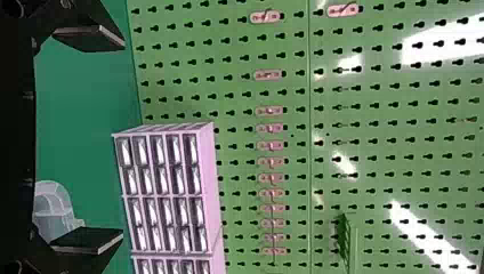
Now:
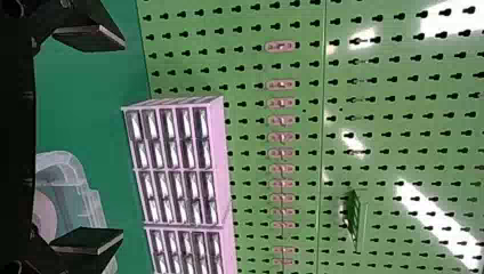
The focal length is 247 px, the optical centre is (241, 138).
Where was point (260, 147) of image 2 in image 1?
[250, 172]
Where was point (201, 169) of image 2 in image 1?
[191, 195]
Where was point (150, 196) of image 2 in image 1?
[138, 224]
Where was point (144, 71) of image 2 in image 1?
[135, 98]
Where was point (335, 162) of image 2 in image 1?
[324, 186]
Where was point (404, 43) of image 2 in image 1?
[383, 73]
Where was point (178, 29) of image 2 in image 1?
[170, 58]
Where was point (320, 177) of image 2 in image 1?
[310, 201]
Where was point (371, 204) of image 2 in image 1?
[362, 228]
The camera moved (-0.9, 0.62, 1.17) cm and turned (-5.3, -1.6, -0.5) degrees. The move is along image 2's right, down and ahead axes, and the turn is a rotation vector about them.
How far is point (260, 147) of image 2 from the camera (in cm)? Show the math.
In image 1: (250, 172)
Lens distortion: small
Without the rotation = (250, 172) rotated by (5.3, 1.6, 0.5) degrees = (257, 149)
Shift in x = 257 − 260 = -3 px, too small to triangulate
Estimated depth ≈ 73.3 cm
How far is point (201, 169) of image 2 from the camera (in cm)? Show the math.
In image 1: (191, 195)
Lens distortion: small
Without the rotation = (191, 195) rotated by (5.3, 1.6, 0.5) degrees = (199, 171)
Shift in x = 199 − 201 = -2 px, too small to triangulate
Estimated depth ≈ 60.7 cm
